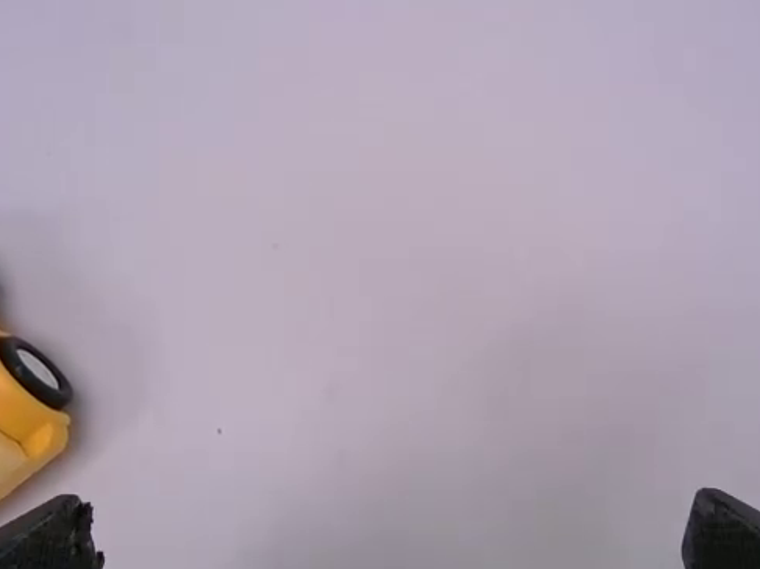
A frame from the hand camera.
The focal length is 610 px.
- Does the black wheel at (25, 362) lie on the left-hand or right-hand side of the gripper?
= left
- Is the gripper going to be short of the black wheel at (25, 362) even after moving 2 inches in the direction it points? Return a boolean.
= true
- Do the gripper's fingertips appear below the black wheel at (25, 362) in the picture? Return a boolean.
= true
